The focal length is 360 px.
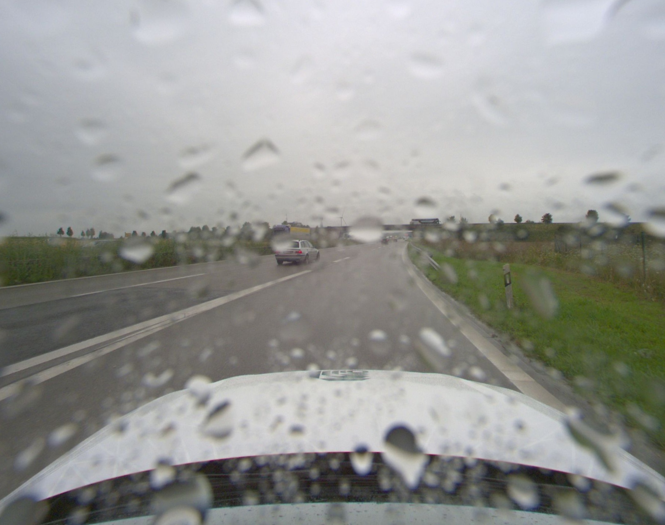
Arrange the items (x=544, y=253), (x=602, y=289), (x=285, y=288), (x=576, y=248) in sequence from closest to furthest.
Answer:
1. (x=285, y=288)
2. (x=602, y=289)
3. (x=576, y=248)
4. (x=544, y=253)

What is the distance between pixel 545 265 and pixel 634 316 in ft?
44.0

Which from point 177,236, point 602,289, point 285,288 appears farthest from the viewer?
point 177,236

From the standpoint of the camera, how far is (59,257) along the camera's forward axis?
44.3 ft

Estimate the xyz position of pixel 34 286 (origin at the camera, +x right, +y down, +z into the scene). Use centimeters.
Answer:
(-996, 74, 1210)

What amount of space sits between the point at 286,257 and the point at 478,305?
39.1 feet

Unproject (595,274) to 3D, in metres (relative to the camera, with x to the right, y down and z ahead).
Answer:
(10.65, 0.46, 14.54)

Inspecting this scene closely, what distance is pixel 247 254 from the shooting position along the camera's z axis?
28961mm

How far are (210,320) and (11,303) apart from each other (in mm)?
5408

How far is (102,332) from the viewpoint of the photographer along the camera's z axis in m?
5.70

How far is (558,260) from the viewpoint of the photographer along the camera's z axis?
18.7 m

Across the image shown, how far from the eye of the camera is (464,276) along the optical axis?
46.7ft

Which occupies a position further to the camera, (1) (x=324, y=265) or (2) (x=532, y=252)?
(2) (x=532, y=252)

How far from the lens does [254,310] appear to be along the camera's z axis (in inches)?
295

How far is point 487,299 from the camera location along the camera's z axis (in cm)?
834

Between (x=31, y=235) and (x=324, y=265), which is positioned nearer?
(x=31, y=235)

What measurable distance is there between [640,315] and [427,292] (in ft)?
15.1

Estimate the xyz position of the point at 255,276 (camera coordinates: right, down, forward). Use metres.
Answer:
(-3.02, 0.49, 14.10)

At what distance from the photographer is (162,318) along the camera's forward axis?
21.7ft

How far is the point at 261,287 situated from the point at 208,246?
16581 millimetres

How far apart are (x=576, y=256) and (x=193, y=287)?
16.6 metres

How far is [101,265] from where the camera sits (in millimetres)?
15344

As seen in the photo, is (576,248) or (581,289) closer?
(581,289)
